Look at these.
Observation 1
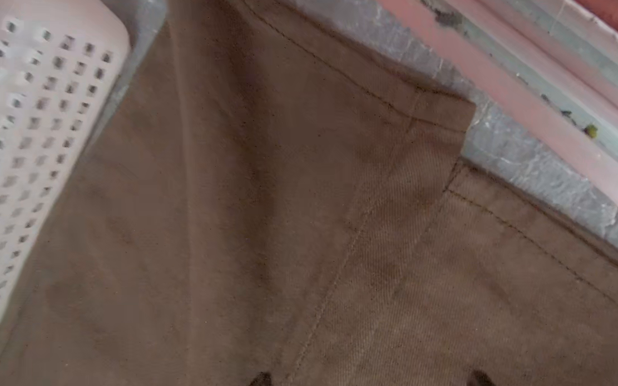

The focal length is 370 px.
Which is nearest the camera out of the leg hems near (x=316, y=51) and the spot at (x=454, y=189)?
the spot at (x=454, y=189)

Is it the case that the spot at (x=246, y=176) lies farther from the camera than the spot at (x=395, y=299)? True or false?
true

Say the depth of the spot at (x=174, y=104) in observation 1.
23.8 centimeters

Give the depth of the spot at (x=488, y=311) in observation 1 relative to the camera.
16.6 centimeters

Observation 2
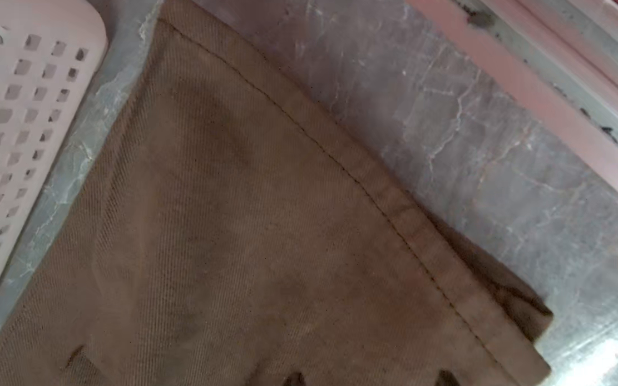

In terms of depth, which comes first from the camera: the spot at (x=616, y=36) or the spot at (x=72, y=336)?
the spot at (x=616, y=36)

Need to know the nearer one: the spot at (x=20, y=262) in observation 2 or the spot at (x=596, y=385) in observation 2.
the spot at (x=596, y=385) in observation 2

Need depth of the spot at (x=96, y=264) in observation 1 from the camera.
25.9 centimeters

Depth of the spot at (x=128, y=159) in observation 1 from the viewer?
25.0 centimeters

